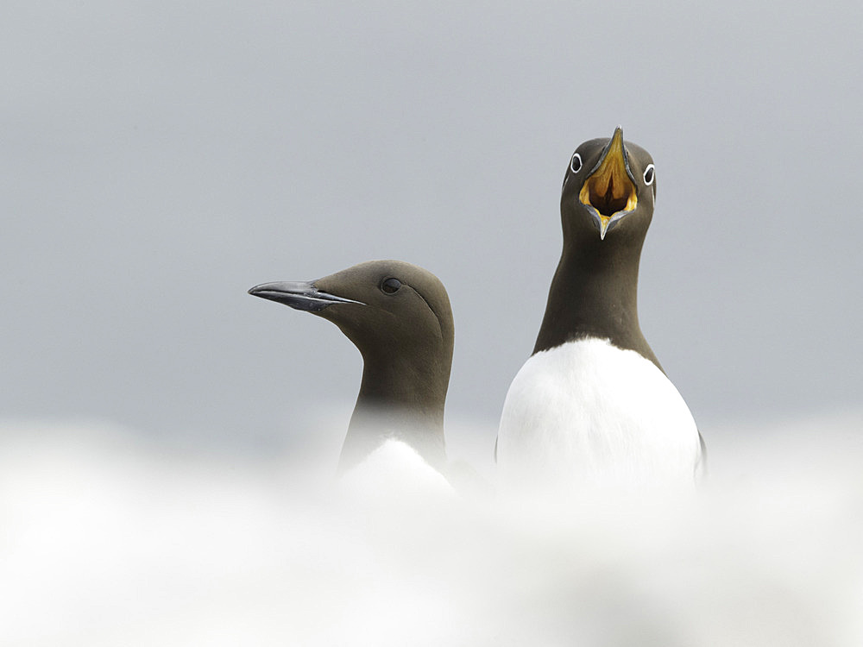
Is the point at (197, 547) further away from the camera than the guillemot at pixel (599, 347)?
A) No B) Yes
A)

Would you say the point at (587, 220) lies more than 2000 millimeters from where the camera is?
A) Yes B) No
B)

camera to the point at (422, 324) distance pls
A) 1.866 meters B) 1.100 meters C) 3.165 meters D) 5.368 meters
B)

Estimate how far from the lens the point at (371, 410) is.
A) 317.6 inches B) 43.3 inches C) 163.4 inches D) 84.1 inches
B)

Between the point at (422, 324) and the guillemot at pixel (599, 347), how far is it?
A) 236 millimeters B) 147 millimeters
B)

